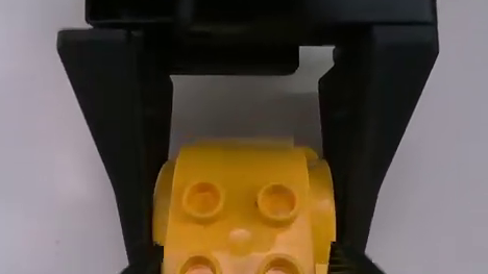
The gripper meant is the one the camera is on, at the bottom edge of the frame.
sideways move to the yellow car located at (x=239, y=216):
left 2mm
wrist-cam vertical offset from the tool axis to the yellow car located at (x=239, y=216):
up 14mm
